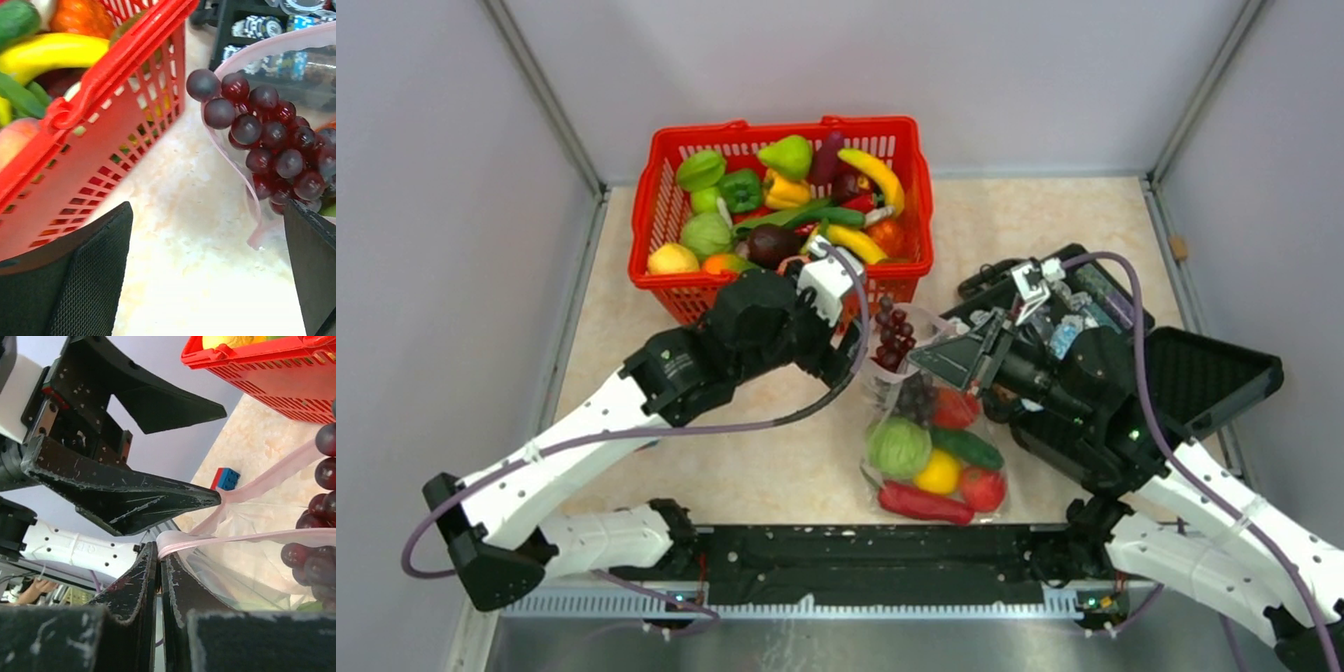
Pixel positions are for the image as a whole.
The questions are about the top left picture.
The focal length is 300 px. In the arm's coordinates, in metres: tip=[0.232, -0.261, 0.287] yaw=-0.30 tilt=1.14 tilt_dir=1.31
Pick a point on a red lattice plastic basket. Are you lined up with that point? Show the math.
Red lattice plastic basket: pixel (83, 147)
Where the gripper would land if lowered straight down: (226, 234)
Error right in the picture ≈ -0.118 m
Error up in the picture ≈ 0.065 m
Picture right, in the arm's axes = (cos(yaw), sin(yaw)) = (cos(-0.30), sin(-0.30)) = (0.955, -0.296)
Picture up, in the arm's axes = (-sin(yaw), cos(yaw)) = (0.296, 0.955)
Move = error right * picture right + error up * picture up = -0.118 * (0.955, -0.296) + 0.065 * (0.296, 0.955) = (-0.093, 0.097) m
Goal = tip + move = (0.232, -0.261) + (-0.093, 0.097) = (0.139, -0.164) m
Length of the move = sqrt((-0.093)^2 + 0.097^2) = 0.134 m
Lined up (within 0.02 m)? 0.134 >= 0.02, so no
